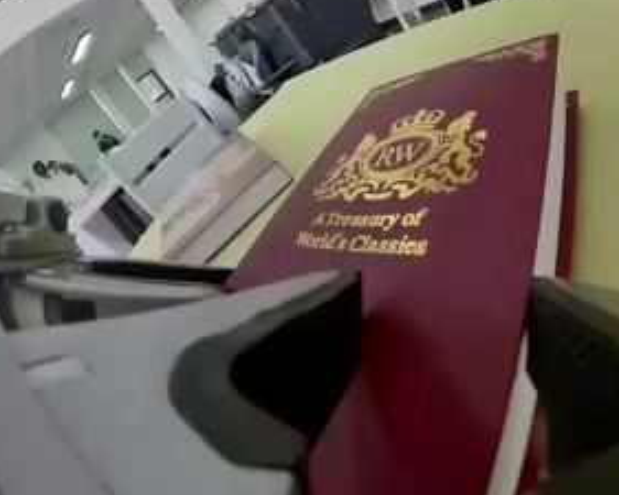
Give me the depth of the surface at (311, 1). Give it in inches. 51.8 inches.
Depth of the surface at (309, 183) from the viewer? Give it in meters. 0.236 meters.
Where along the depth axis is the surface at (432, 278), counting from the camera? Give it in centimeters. 11.9 centimeters.
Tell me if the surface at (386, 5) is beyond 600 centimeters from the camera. No.
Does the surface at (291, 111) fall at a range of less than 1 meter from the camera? Yes.
